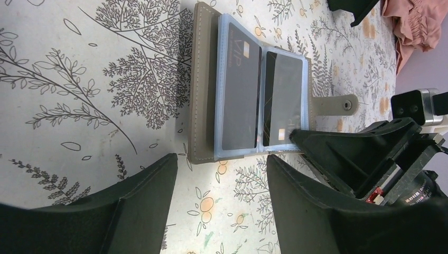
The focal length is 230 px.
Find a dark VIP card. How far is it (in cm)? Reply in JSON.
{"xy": [241, 88], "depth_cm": 16.8}
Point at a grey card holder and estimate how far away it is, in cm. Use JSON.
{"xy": [324, 106], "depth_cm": 23.5}
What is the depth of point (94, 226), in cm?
5.6
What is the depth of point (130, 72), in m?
0.131
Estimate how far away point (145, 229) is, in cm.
9.2
